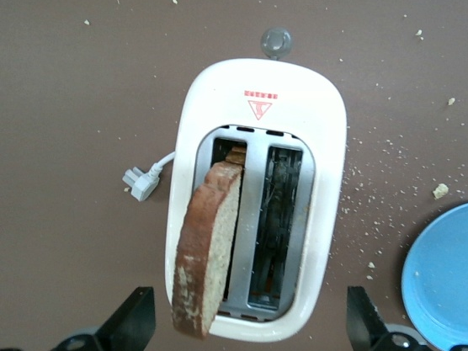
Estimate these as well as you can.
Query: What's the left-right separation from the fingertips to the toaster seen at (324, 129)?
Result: Right: 4.7 cm.
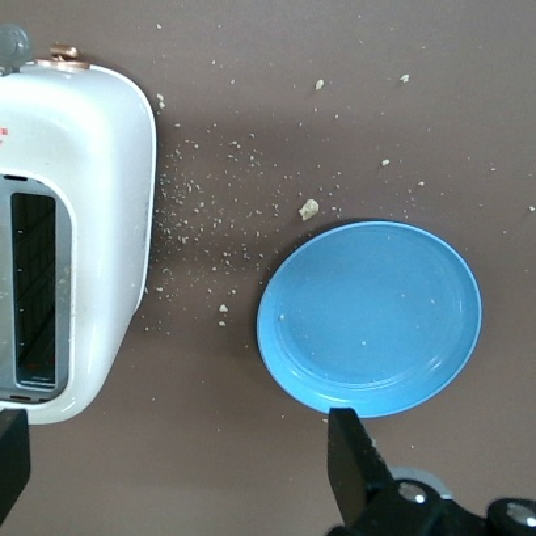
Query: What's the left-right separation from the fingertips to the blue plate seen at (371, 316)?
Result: Right: 15.7 cm.
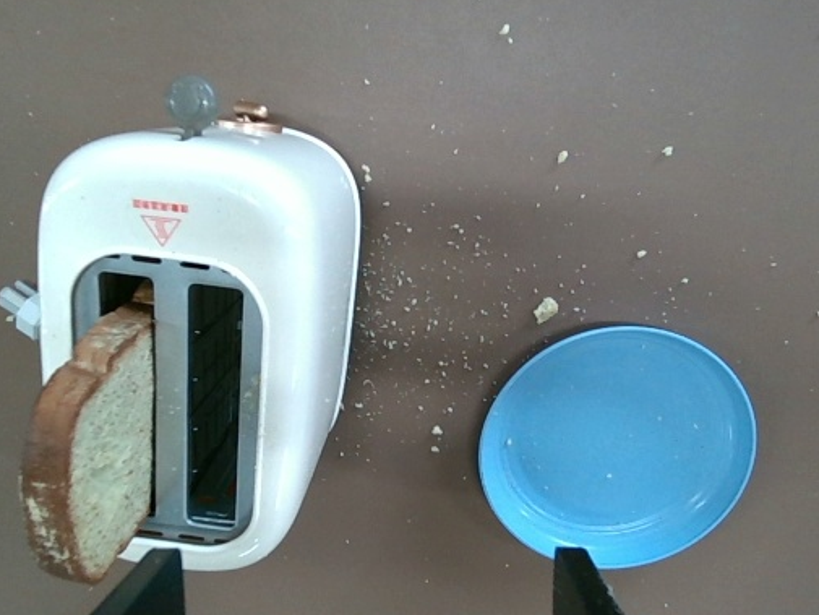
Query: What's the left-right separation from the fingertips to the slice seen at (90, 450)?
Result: Left: 11.8 cm.
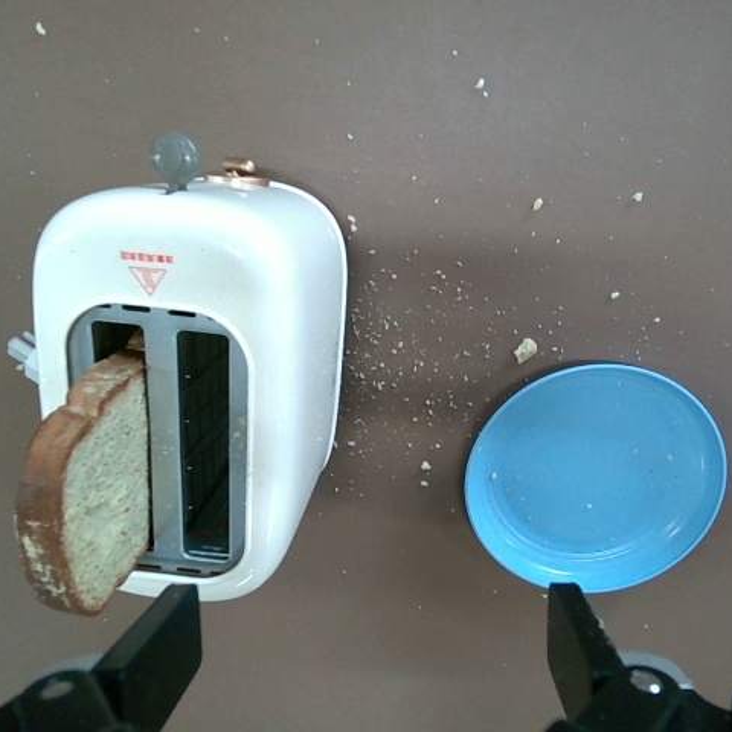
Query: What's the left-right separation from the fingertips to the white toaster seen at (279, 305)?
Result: Left: 5.3 cm.
